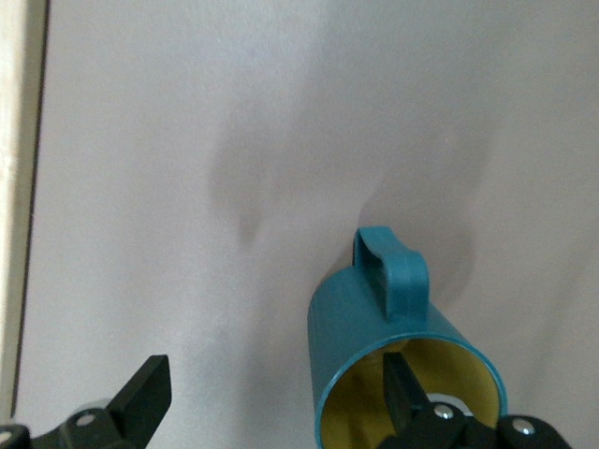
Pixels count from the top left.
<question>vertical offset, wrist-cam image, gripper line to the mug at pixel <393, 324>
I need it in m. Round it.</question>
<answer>Up by 0.02m.</answer>
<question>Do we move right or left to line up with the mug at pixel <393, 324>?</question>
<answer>Right.</answer>
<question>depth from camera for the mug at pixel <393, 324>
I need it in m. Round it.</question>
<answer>0.15m.</answer>
